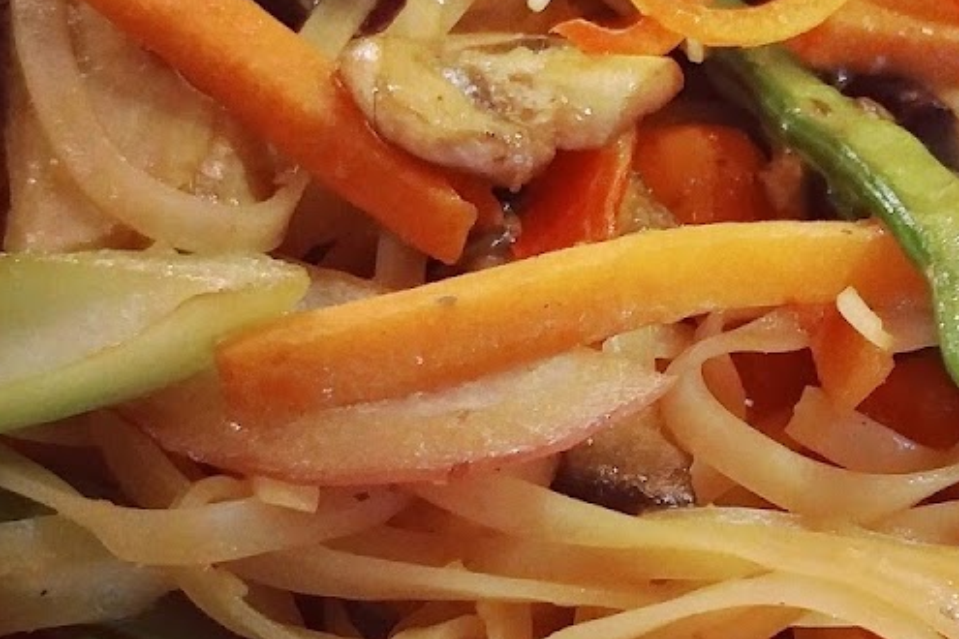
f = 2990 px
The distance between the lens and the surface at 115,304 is 0.262 metres.
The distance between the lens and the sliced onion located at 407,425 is 0.270 metres.
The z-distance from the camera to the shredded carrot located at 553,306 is 0.272 metres.
